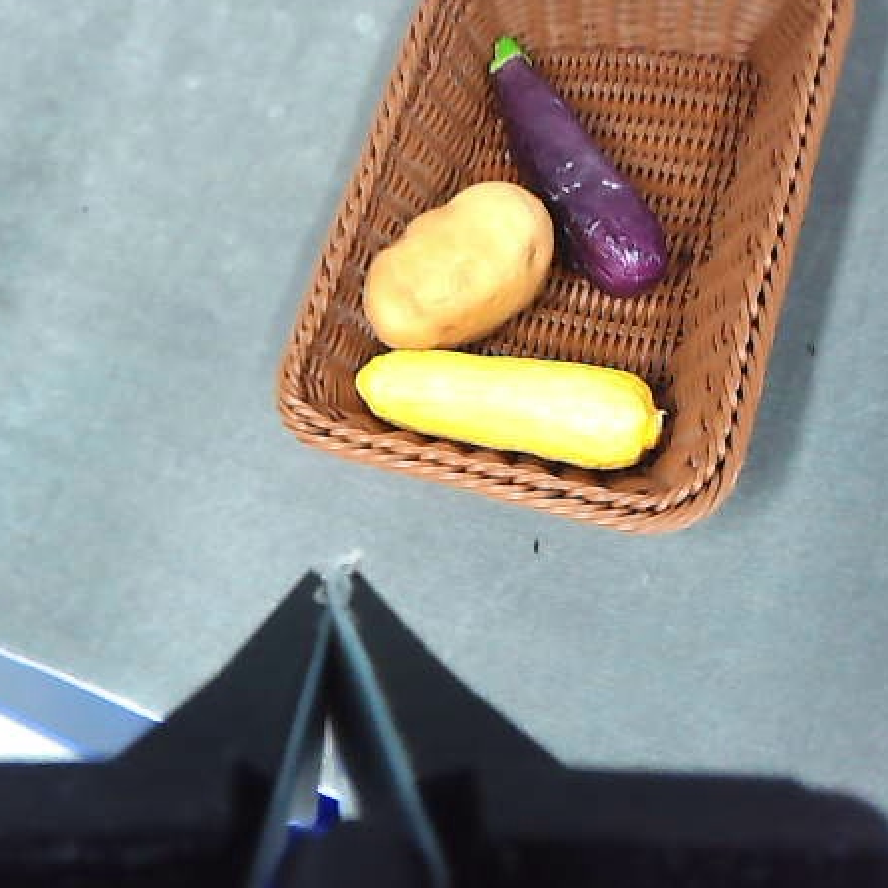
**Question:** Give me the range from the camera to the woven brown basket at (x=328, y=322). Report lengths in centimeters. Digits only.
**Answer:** 40.3

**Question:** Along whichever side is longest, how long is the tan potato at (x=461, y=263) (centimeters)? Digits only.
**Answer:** 9.1

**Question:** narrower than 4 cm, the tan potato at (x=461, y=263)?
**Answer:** no

